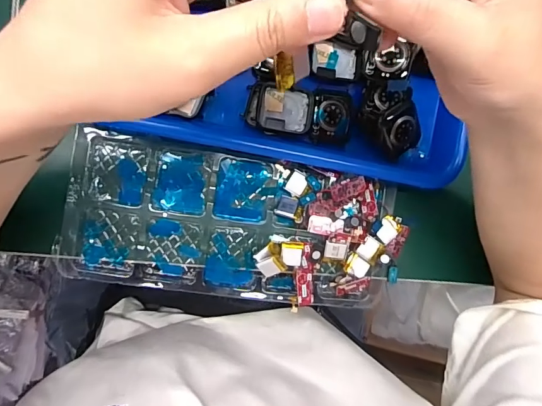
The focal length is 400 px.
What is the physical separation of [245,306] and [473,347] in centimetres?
21.2

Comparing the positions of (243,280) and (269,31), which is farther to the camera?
(243,280)

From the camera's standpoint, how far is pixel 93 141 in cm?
30.7

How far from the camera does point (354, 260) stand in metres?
0.342

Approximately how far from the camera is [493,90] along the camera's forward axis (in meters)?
0.162

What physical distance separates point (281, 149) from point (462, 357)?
0.727ft

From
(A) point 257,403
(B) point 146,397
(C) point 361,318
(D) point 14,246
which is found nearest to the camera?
(B) point 146,397

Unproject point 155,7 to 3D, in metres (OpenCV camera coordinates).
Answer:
(-0.034, -0.057, 0.116)

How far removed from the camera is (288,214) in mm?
326

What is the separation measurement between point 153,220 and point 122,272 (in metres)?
0.048

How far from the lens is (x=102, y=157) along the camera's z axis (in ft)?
1.033

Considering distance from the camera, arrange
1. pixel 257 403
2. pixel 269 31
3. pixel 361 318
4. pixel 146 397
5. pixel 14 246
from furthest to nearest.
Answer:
pixel 361 318
pixel 14 246
pixel 257 403
pixel 146 397
pixel 269 31

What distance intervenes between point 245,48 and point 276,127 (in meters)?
0.181

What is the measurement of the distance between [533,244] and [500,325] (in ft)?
0.236

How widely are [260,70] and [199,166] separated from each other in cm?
9.0

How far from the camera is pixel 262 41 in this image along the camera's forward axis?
12.9cm

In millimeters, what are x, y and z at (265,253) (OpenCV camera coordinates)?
(-4, 41, 324)

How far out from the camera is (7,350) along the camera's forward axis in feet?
2.602

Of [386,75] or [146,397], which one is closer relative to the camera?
[146,397]

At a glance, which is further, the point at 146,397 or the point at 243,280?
the point at 243,280

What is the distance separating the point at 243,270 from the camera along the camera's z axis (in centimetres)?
33.5

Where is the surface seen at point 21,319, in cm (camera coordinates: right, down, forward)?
(-50.6, 23.7, 80.6)

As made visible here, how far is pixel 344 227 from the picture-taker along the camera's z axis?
1.090 feet
